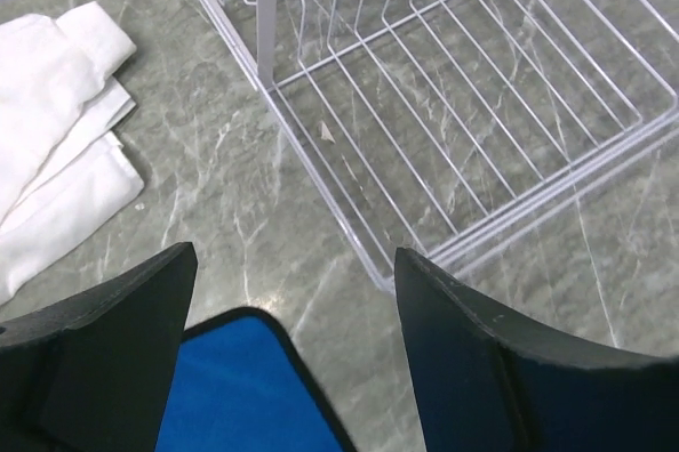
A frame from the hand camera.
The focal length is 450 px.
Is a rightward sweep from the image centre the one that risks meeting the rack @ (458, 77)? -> yes
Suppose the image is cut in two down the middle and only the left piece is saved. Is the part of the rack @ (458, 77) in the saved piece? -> no
